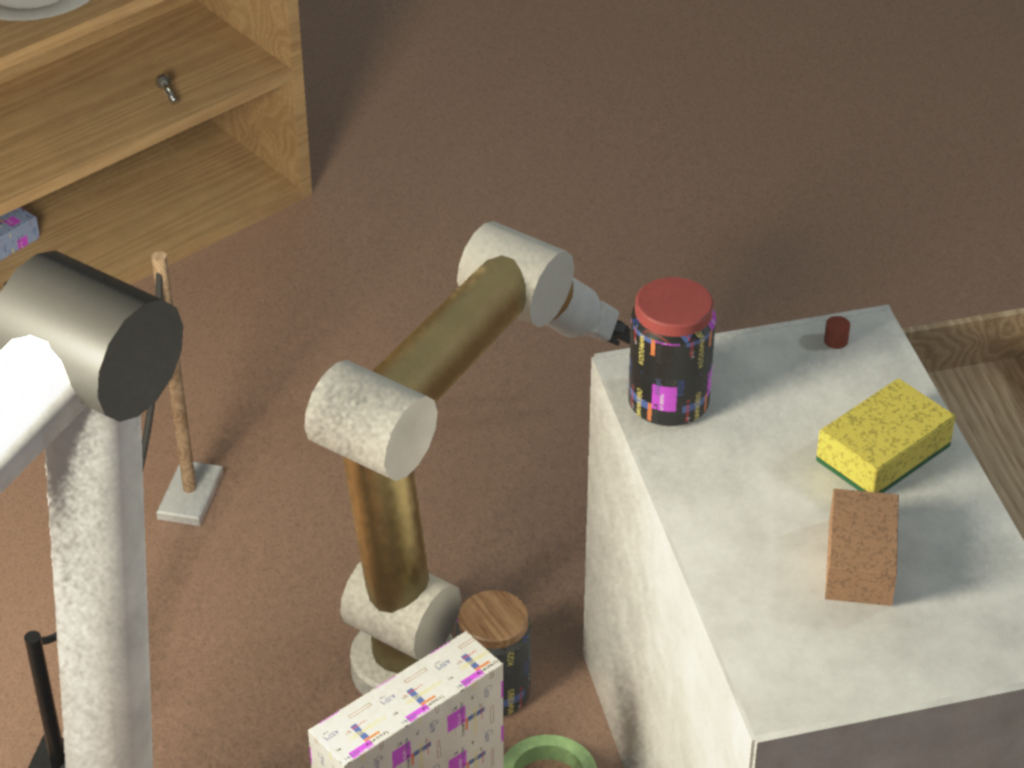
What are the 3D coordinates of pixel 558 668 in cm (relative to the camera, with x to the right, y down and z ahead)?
(5.2, 31.9, 260.2)

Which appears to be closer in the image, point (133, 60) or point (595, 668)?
point (595, 668)

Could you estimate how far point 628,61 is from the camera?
3493 millimetres

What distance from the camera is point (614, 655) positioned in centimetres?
245.0

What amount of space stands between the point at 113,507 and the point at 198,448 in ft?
2.839

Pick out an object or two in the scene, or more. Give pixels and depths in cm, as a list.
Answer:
- cylinder (837,332): 231.3 cm
- box (862,547): 206.4 cm

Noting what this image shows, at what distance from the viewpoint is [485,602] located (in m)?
2.503

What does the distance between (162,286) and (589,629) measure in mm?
606

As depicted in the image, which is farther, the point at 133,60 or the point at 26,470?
the point at 133,60

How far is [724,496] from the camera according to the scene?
2.172m

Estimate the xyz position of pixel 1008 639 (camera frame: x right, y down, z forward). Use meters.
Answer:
(0.437, 0.225, 2.039)

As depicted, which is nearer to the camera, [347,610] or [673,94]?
[347,610]

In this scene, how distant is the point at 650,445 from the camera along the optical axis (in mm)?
2223

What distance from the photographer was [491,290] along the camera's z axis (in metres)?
2.491

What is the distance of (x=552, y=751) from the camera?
2.497 metres

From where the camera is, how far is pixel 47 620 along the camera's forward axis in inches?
104.59

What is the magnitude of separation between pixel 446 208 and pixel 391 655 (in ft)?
2.884

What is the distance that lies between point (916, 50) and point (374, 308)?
0.998 meters
